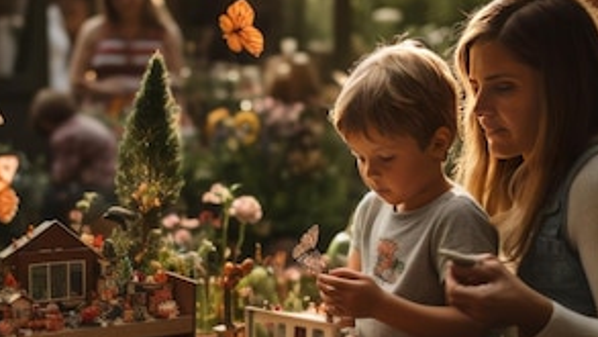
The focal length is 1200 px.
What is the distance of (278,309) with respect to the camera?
3698 mm

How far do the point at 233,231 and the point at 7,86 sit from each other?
3.24m

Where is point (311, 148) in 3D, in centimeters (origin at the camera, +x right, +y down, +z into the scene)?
(8, -14, 847)

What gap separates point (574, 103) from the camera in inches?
118

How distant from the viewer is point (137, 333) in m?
3.16

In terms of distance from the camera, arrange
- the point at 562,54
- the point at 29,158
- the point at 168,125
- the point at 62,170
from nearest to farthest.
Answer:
the point at 562,54 → the point at 168,125 → the point at 62,170 → the point at 29,158

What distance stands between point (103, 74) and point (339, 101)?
19.5 feet

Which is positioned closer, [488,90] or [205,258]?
[488,90]

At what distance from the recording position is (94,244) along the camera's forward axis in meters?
3.54

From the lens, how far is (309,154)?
8383mm

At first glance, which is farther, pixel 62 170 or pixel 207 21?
pixel 207 21

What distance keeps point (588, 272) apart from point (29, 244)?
1.40 meters

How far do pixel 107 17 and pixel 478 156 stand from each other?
5.64m

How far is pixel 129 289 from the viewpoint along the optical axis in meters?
3.21

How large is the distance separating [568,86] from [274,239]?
5.28 meters

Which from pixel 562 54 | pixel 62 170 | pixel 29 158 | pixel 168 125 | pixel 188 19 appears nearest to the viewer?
pixel 562 54

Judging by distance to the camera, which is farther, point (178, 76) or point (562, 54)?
point (178, 76)

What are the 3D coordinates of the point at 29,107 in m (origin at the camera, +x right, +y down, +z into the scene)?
(-2.13, -0.49, 9.39)

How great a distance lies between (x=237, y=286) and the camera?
13.3 feet

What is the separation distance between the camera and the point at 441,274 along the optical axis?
306 cm

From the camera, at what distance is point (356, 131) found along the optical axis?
308cm

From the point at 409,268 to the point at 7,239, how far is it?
4.64m

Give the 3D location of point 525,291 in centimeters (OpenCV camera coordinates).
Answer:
(48, 26, 260)
